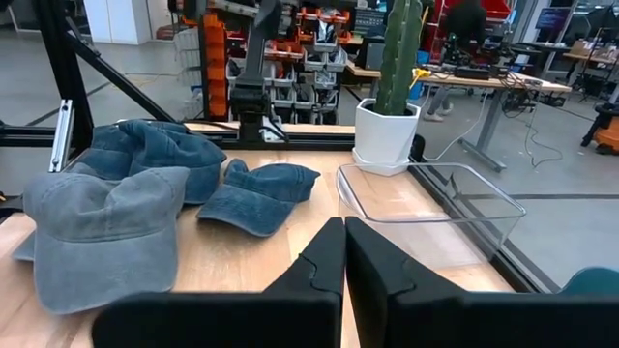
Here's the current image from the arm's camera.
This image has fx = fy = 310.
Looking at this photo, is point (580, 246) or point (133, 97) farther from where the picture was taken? point (580, 246)
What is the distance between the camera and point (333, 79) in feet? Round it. ~7 feet
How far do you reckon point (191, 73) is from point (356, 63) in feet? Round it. ~5 feet
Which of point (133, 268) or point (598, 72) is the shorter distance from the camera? point (133, 268)
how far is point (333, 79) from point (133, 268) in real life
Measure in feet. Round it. ~7 feet
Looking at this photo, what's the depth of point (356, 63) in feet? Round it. ~8 feet
